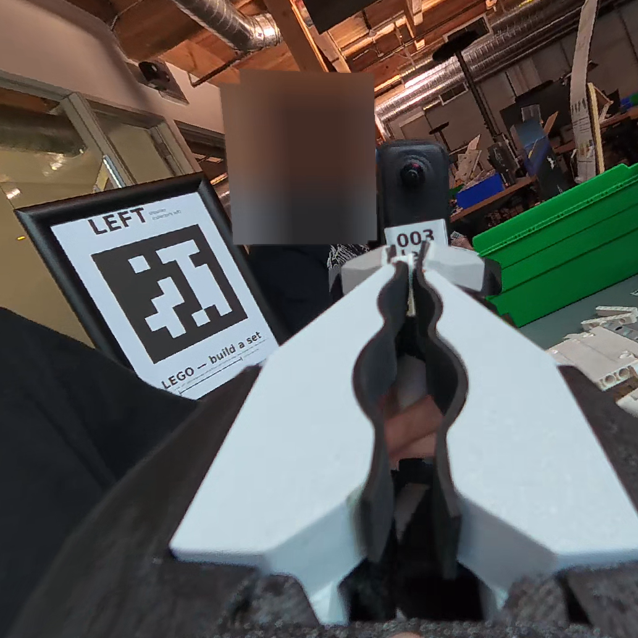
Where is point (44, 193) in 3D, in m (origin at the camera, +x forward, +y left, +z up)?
(3.284, 1.521, 0.719)

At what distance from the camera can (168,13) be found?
401.2 cm

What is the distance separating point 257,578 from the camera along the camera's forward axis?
6.4cm

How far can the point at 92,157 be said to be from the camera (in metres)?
3.547

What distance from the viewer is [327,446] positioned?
0.080 m

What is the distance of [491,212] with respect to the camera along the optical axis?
2982mm

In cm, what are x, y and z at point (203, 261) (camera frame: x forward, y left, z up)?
(75.2, 15.0, 7.9)

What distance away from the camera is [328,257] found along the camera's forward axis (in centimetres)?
108.7

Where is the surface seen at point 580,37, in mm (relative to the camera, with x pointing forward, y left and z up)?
(1109, -641, 682)

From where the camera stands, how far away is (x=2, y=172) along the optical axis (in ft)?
10.796

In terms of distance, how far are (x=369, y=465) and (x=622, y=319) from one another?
44.4cm

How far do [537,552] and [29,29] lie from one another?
12.879 ft

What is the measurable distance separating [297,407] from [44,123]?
3.893m

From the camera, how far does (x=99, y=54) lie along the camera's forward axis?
381.8 centimetres

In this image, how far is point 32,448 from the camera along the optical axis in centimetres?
34.2
